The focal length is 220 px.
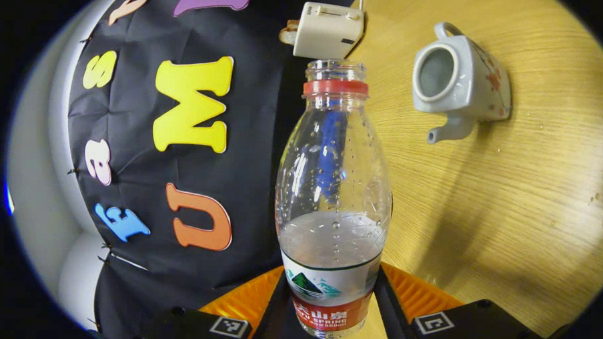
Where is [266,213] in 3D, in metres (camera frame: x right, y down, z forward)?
(-0.125, 0.173, 0.723)

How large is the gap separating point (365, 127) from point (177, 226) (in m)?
0.892

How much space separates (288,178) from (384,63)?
350mm

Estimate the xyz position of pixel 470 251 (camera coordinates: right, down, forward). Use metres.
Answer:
(0.136, 0.076, 0.121)

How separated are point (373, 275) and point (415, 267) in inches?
5.41

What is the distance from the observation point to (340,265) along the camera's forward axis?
91 millimetres

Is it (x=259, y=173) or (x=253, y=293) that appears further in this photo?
(x=259, y=173)

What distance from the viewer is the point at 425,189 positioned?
0.672ft

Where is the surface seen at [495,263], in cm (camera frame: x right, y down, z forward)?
(13.8, 7.7, 9.1)

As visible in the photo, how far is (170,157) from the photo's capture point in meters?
0.683

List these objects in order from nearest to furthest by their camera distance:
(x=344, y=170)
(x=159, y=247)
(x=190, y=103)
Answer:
1. (x=344, y=170)
2. (x=190, y=103)
3. (x=159, y=247)

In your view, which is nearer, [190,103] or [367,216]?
[367,216]

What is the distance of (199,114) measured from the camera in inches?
25.09

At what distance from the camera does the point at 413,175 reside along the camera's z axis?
0.758 feet

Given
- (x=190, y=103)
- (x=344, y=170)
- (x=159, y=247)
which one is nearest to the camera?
(x=344, y=170)

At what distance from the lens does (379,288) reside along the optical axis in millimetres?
105

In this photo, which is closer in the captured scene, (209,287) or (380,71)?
(380,71)

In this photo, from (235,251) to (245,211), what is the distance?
0.680ft

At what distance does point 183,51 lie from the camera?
1.843 ft

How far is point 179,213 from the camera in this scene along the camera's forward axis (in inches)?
28.89

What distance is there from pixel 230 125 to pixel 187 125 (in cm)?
16.3

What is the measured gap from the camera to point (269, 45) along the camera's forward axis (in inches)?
22.92

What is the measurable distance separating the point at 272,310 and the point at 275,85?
0.659 m
